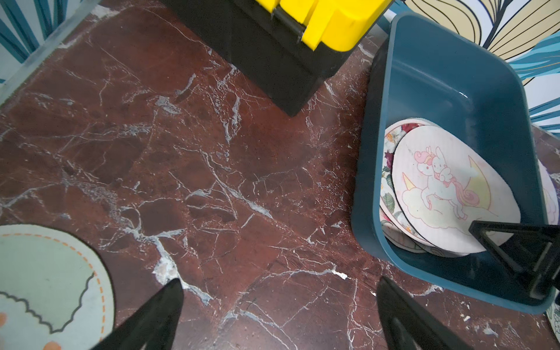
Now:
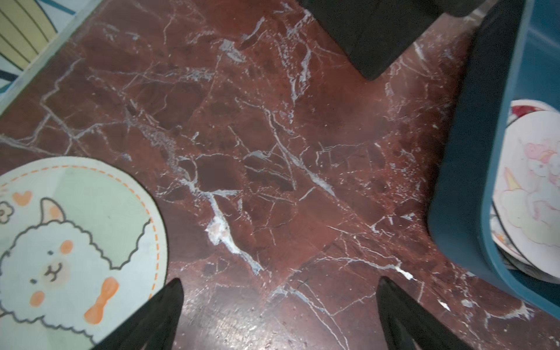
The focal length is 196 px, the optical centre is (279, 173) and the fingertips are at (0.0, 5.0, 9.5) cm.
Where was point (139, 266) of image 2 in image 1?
[83, 323]
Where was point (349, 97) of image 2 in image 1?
[276, 132]
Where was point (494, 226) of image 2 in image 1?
[402, 220]
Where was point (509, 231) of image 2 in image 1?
[412, 222]
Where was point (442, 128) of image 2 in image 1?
[355, 147]
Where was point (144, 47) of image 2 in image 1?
[80, 110]
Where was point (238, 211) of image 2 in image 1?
[184, 248]
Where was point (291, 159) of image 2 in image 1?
[230, 193]
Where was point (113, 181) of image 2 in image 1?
[50, 243]
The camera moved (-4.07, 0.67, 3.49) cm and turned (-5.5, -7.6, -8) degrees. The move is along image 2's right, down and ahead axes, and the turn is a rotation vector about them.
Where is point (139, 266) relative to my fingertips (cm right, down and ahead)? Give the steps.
Match in image 1: (83, 323)
Lens distortion: small
Corrected for the turn = (83, 323) rotated by (5.5, 7.6, 8) degrees = (124, 259)
Parallax in x = 124 - 139 = -15 px
Pixels from centre = 124 - 279 = -155 px
Depth = (focal length · move right - pixels from centre · move ahead) / parallax = (196 · (-4.07) - (-155) · 3.49) / (-15) = (-797.72 - (-540.95)) / (-15) = -256.77 / (-15) = 17.1 cm
Right of the camera ≈ -12.2 cm
Down from the camera ≈ 7.6 cm
From the fingertips = (right, down, depth) - fingertips = (-12.2, 7.6, 17.1) - (0.0, 5.0, 9.5) = (-12.2, 2.6, 7.6) cm
Between the fingers? no
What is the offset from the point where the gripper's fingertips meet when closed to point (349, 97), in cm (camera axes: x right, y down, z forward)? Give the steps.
Match in image 1: (276, 132)
Lens distortion: small
Corrected for the turn = (276, 132) rotated by (5.5, 7.6, 8) degrees = (310, 113)
Parallax in x = 310 - 349 = -39 px
Pixels from centre = 310 - 279 = 31 px
Depth = (focal length · move right - pixels from centre · move ahead) / parallax = (196 · (-4.07) - 31 · 3.49) / (-39) = (-797.72 - 108.19) / (-39) = -905.91 / (-39) = 23.2 cm
Right of the camera ≈ 8.3 cm
Down from the camera ≈ -8.5 cm
From the fingertips = (right, down, depth) - fingertips = (8.3, -8.5, 23.2) - (0.0, 5.0, 9.5) = (8.3, -13.5, 13.7) cm
Between the fingers? no
